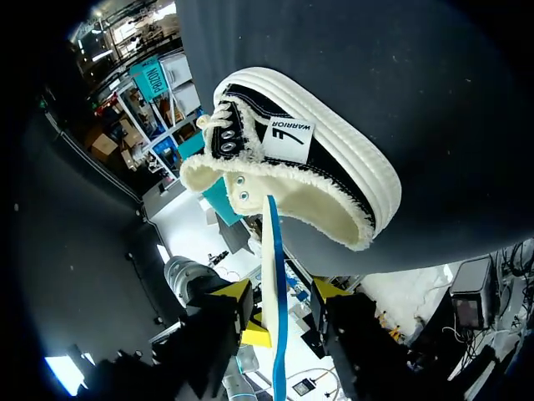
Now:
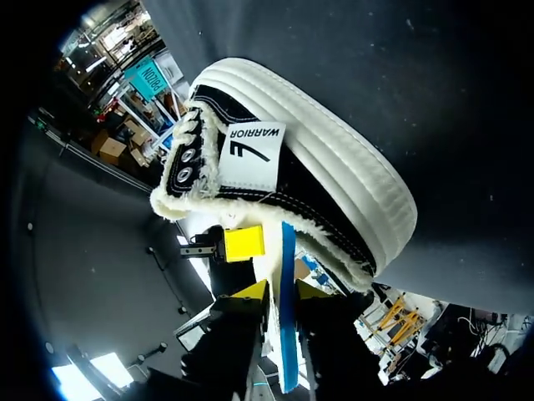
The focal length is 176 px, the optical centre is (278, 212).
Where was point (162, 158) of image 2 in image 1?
[150, 164]
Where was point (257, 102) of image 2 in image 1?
[289, 104]
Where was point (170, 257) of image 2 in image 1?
[148, 266]
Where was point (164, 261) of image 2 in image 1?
[142, 270]
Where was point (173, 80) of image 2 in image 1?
[174, 85]
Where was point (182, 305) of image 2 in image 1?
[158, 315]
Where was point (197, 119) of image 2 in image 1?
[230, 110]
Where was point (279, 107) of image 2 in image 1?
[307, 111]
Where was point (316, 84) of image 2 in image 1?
[336, 99]
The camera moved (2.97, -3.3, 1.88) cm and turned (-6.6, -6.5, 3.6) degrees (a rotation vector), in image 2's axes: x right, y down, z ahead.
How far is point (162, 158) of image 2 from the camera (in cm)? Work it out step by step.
In image 1: (150, 164)
Lens distortion: too large to triangulate
Depth by eye ≈ 223.7 cm
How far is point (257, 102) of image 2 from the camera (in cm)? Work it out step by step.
In image 1: (289, 104)
Lens distortion: too large to triangulate
Depth by eye ≈ 9.0 cm
